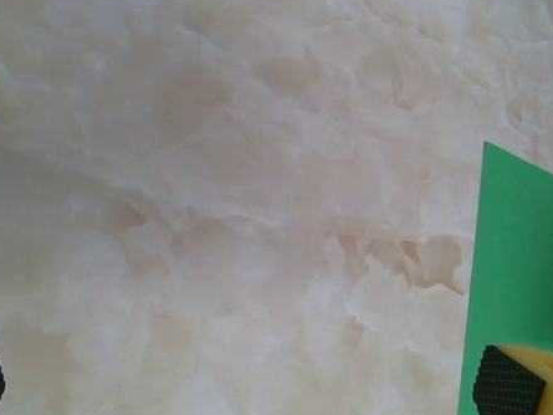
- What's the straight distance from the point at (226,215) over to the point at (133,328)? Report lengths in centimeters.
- 5.4 centimeters.
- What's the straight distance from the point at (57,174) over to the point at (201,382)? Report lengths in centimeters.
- 9.0 centimeters.
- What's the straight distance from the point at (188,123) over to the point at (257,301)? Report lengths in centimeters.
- 7.4 centimeters.
